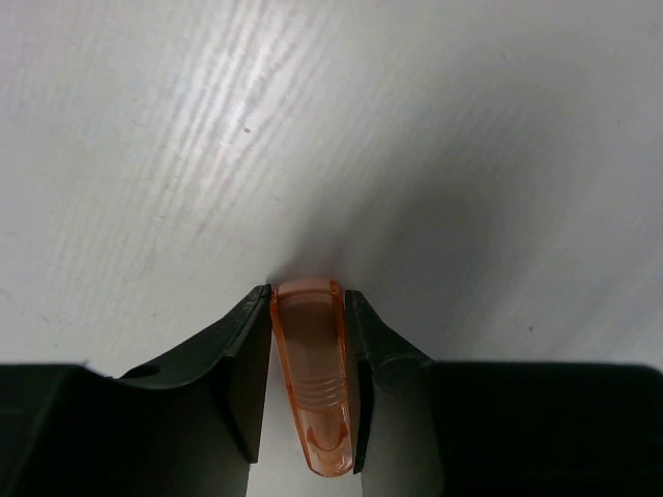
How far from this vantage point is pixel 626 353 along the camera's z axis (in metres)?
0.16

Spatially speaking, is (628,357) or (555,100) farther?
(628,357)

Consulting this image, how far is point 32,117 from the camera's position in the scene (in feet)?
0.45

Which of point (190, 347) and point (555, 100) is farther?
point (555, 100)

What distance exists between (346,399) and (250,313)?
0.195ft

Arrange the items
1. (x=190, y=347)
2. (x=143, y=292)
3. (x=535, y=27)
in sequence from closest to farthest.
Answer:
(x=190, y=347)
(x=535, y=27)
(x=143, y=292)

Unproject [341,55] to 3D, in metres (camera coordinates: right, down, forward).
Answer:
(0.006, -0.063, 0.128)

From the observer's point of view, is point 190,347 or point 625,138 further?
point 625,138

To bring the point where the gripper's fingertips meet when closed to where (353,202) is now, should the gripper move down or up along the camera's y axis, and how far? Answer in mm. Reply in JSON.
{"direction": "up", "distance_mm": 34}

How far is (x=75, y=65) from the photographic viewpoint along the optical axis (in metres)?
0.13

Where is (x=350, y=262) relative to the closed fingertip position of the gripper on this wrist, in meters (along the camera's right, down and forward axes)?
(0.015, -0.013, -0.001)

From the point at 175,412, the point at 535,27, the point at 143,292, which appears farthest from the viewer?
the point at 143,292

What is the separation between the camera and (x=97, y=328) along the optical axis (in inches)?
6.27

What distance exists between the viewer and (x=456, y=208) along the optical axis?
0.467 feet

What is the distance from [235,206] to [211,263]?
2.4 centimetres

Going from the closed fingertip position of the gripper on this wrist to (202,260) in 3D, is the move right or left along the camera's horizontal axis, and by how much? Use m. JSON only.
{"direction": "left", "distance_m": 0.039}

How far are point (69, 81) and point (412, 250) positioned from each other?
5.08 inches

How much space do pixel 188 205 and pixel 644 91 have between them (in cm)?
15.6

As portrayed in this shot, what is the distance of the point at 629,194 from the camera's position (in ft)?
0.46

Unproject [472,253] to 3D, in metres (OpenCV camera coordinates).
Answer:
(0.054, 0.000, 0.147)

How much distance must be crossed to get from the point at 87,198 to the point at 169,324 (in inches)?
2.17

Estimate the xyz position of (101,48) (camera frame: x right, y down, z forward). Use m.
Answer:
(-0.072, -0.066, 0.129)

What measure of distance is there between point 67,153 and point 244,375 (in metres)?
0.10

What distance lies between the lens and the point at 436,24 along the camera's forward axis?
125 mm

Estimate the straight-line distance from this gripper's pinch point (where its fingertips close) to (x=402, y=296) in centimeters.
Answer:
3.5

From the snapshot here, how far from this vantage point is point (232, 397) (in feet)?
0.29

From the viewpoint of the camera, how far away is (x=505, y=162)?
0.14m
